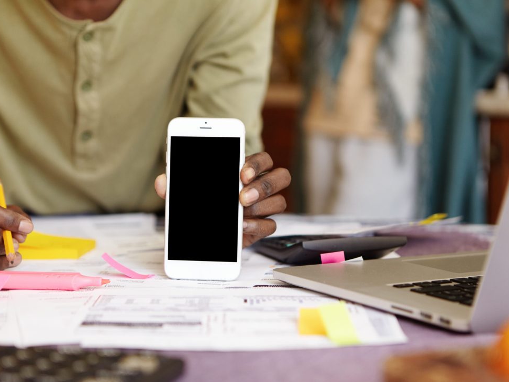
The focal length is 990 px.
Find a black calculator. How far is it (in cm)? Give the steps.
Location: (325, 245)
Edge pixels: (253, 249), (406, 243)
Span in pixels = √((406 - 253)² + (249 - 243)²) = 153 px
Physical span ≈ 14.0 cm
Depth = focal length · physical span / span in pixels = 990 · 14.0 / 153 = 90.6 cm
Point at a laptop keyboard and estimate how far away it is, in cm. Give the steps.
Location: (446, 288)
Edge pixels: (391, 285), (476, 289)
Span in pixels = √((476 - 391)² + (289 - 285)²) = 85 px
Physical span ≈ 6.6 cm
Depth = focal length · physical span / span in pixels = 990 · 6.6 / 85 = 76.9 cm
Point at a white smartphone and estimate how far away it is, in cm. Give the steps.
Location: (203, 199)
Edge pixels: (202, 278), (205, 119)
Span in pixels = √((205 - 202)² + (278 - 119)²) = 159 px
Physical span ≈ 13.9 cm
Depth = focal length · physical span / span in pixels = 990 · 13.9 / 159 = 86.5 cm
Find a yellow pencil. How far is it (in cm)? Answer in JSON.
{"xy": [4, 232], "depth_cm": 86.4}
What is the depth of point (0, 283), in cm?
80.6
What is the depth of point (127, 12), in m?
1.116
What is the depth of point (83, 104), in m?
1.152
